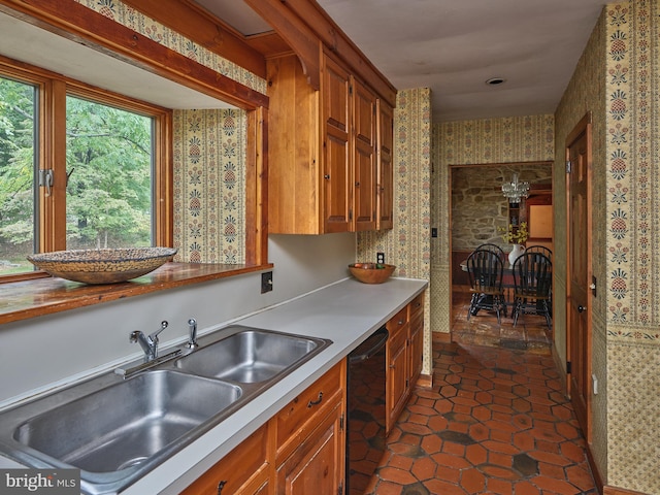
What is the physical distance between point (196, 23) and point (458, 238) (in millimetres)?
6706

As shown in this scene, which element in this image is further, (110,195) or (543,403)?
(543,403)

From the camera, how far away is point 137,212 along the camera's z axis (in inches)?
80.3

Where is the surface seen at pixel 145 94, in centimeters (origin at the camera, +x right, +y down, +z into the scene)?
(-87, -73, 191)

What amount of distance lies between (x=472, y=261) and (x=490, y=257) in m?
0.22

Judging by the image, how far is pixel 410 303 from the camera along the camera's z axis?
2.79 metres

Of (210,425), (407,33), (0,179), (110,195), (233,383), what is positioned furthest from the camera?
(407,33)

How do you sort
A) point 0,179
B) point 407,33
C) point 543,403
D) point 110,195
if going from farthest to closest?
1. point 543,403
2. point 407,33
3. point 110,195
4. point 0,179

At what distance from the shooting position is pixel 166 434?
49.6 inches

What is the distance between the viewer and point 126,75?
1.66 meters

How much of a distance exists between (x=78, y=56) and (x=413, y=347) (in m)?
2.53

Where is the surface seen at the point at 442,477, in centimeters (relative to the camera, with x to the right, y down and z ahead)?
(61, 124, 216)

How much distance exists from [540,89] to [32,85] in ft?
11.3

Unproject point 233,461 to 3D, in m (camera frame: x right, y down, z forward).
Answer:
(-0.24, 0.53, 1.00)

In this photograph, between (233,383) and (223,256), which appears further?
(223,256)

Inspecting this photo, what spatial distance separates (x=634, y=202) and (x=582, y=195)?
709 millimetres

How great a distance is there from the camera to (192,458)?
0.87 meters

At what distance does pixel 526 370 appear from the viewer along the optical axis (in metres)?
3.69

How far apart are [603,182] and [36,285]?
2565 millimetres

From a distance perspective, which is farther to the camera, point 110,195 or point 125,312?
point 110,195

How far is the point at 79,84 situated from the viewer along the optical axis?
1.69 m

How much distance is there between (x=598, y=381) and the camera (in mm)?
2160

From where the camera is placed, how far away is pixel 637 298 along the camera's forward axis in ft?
6.34
